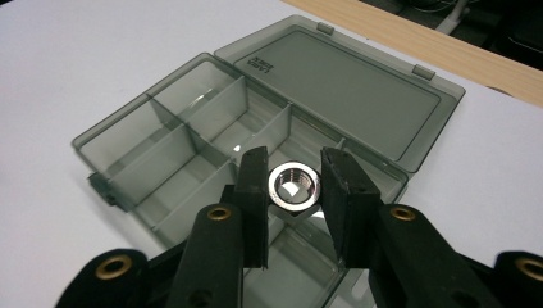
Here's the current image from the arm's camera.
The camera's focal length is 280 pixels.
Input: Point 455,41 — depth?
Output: 34.2 centimeters.
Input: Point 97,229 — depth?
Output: 20.3 centimeters.
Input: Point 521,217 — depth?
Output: 20.1 centimeters.
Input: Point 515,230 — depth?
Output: 19.6 centimeters.
